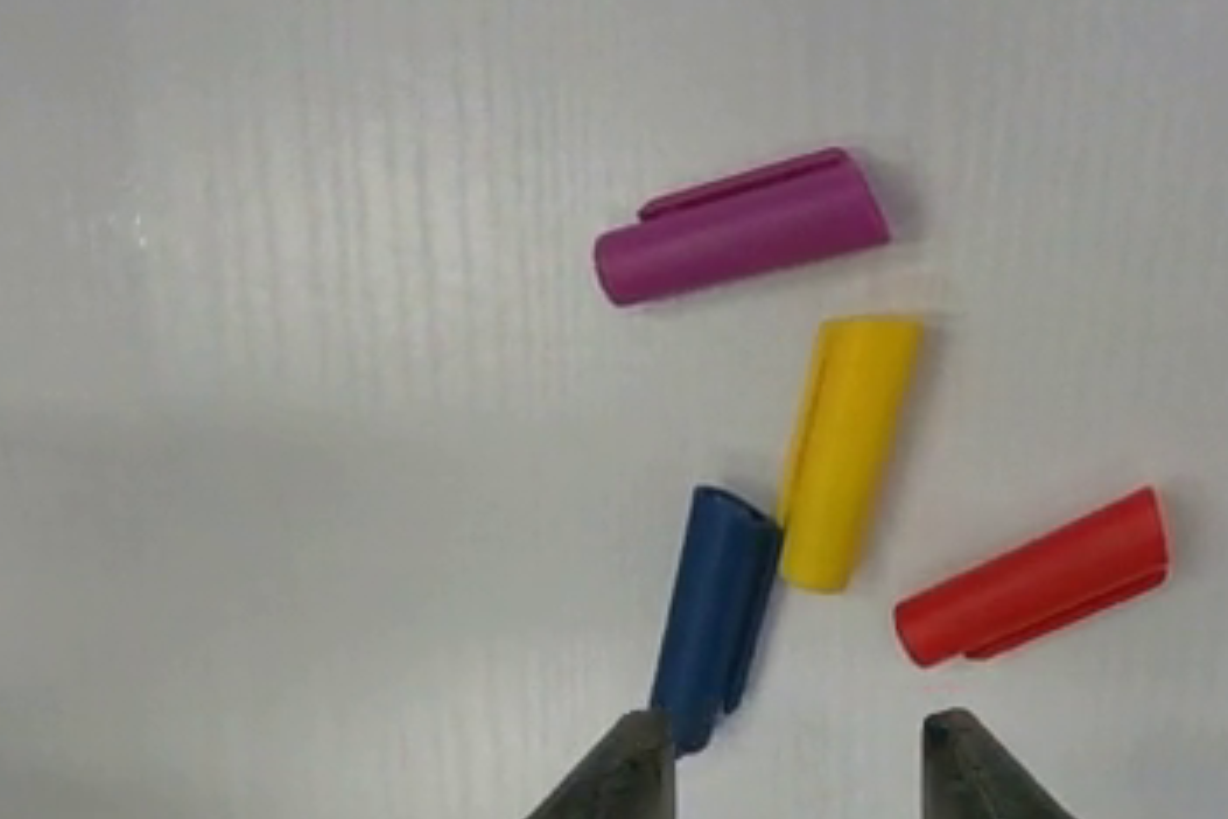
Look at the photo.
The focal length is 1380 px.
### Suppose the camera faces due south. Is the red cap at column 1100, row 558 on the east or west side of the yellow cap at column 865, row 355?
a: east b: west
b

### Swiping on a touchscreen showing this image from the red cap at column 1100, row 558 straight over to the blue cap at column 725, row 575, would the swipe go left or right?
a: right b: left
b

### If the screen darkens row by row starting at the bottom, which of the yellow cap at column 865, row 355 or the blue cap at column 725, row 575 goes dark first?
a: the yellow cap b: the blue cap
b

